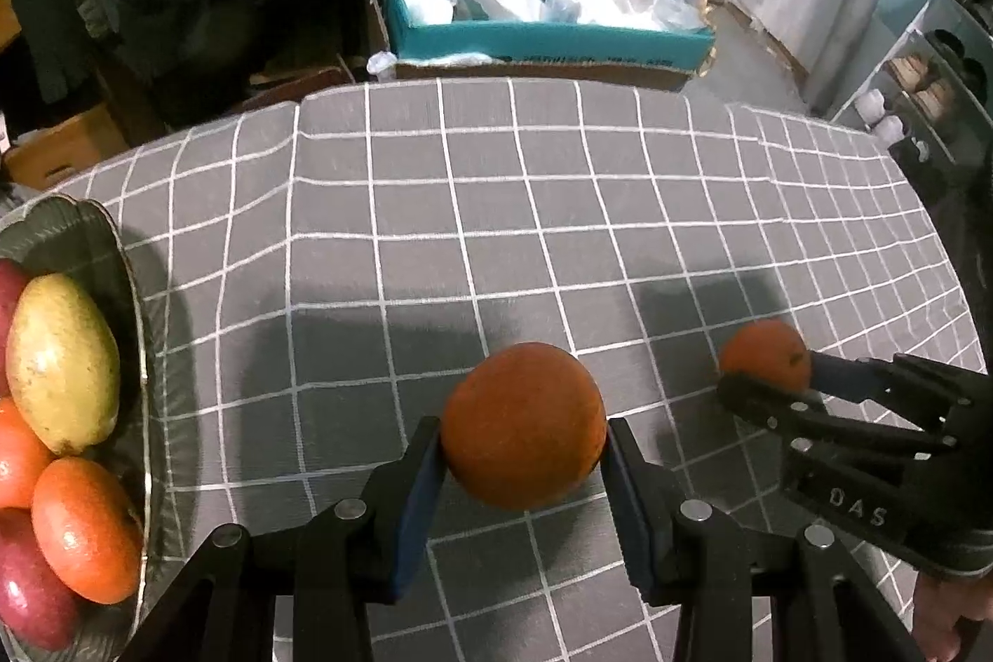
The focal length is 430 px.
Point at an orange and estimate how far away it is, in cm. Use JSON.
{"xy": [524, 426], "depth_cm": 9.5}
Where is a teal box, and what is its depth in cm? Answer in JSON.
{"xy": [513, 41], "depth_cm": 33.2}
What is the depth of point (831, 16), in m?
0.959
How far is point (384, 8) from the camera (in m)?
0.337
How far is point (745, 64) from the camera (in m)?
1.125
